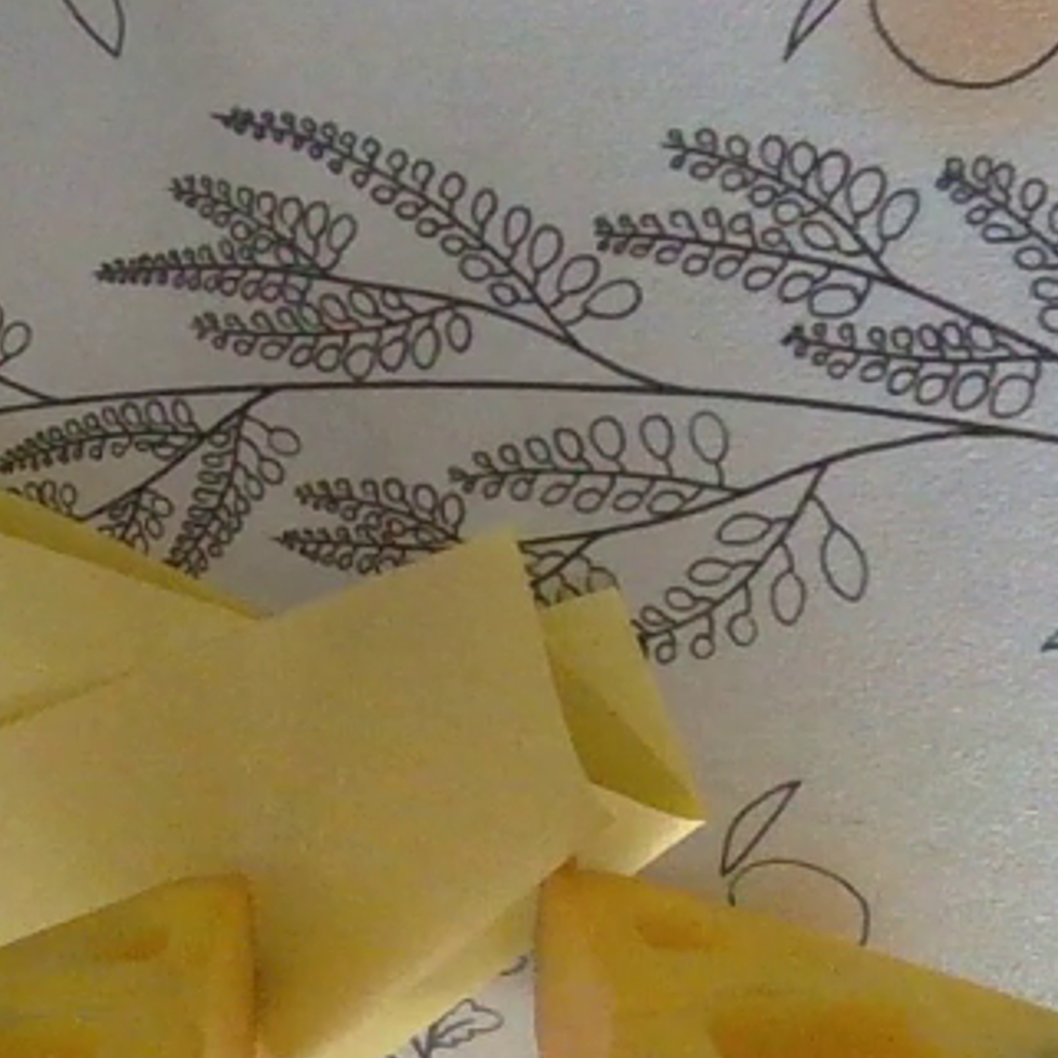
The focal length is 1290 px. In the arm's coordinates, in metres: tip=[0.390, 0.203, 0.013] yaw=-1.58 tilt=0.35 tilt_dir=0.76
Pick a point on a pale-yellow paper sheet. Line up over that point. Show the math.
Pale-yellow paper sheet: pixel (374, 753)
Where the gripper would land: (405, 937)
Offset right in the picture ≈ -0.001 m
Offset up in the picture ≈ 0.016 m
Picture right, in the arm's axes = (cos(yaw), sin(yaw)) = (cos(-1.58), sin(-1.58)) = (-0.009, -1.000)
Picture up, in the arm's axes = (-sin(yaw), cos(yaw)) = (1.000, -0.009)
Move = offset right · picture right + offset up · picture up = -0.001 · (-0.009, -1.000) + 0.016 · (1.000, -0.009) = (0.016, 0.001) m
New position = tip + move = (0.390, 0.203) + (0.016, 0.001) = (0.406, 0.204) m
Distance to move = √(0.016² + 0.001²) = 0.016 m
Lined up before moving (within 0.02 m)? 0.016 < 0.02, so yes
